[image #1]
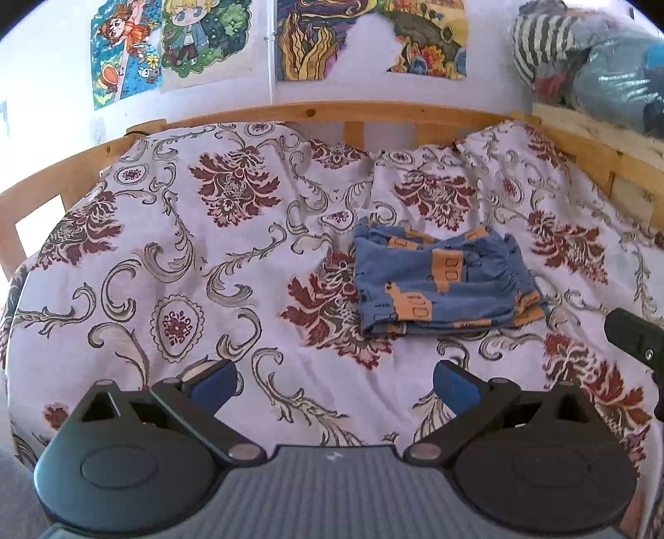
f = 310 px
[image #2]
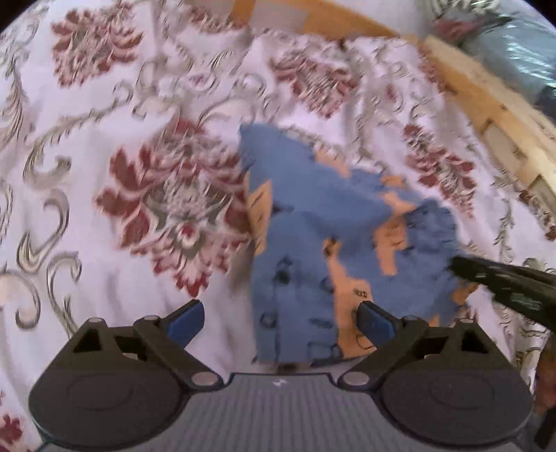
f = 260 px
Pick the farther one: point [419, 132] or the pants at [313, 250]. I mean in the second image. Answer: Point [419, 132].
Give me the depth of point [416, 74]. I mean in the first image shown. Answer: 669 mm.
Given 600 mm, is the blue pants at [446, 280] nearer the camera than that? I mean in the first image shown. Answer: Yes.
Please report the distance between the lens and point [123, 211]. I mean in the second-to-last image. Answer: 338 mm.
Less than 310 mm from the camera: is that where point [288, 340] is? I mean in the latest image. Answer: Yes.
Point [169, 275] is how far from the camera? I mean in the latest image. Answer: 157 mm.
